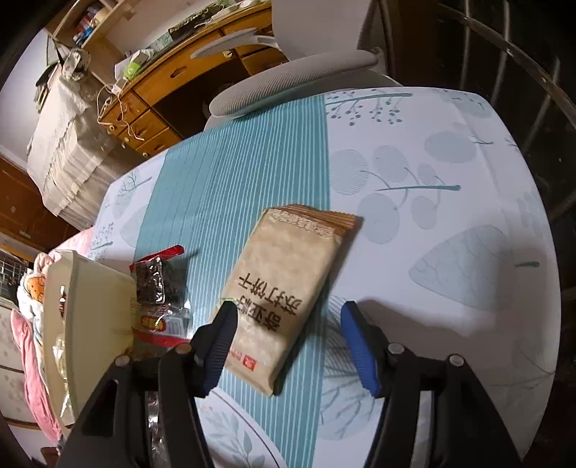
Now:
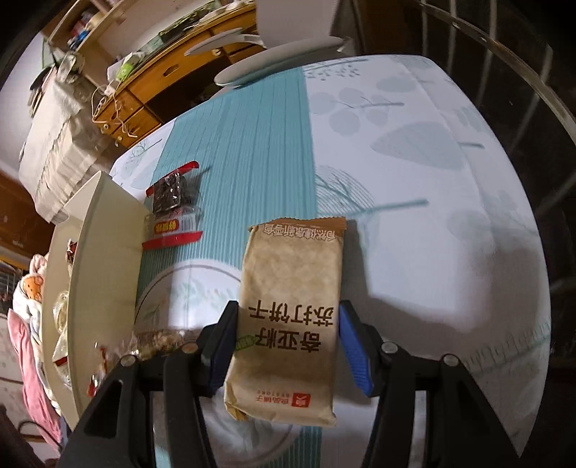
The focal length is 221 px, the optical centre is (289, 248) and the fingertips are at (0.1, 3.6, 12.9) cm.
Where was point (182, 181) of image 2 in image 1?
[165, 268]
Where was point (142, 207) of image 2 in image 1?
[128, 284]
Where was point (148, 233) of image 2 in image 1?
[135, 320]
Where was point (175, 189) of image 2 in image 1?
[158, 282]
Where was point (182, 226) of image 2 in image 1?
[169, 328]
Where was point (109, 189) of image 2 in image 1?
[87, 270]
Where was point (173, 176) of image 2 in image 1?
[155, 263]
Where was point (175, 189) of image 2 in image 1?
[158, 283]
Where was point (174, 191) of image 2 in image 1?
[157, 285]
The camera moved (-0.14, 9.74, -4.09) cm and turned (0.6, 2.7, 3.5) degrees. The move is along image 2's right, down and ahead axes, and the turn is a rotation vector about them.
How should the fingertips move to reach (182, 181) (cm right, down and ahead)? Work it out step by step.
Match in image 1: (165, 268)
Lens distortion: too large to triangulate
Estimated depth ≈ 20.6 cm
Right of the camera ≈ -11.2 cm
Down from the camera ≈ -7.0 cm
Offset = (right, down, depth) − fingertips = (-11.2, -7.0, 20.6) − (0.1, 3.6, 12.9) = (-11.3, -10.6, 7.7) cm
Between the fingers? no
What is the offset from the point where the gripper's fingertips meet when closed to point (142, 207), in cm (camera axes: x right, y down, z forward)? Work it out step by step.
Match in image 1: (128, 284)
Lens distortion: too large to triangulate
Estimated depth ≈ 21.2 cm
Right of the camera ≈ -16.9 cm
Down from the camera ≈ -4.7 cm
Offset = (right, down, depth) − fingertips = (-16.9, -4.7, 21.2) − (0.1, 3.6, 12.9) = (-17.0, -8.3, 8.3) cm
Between the fingers? no
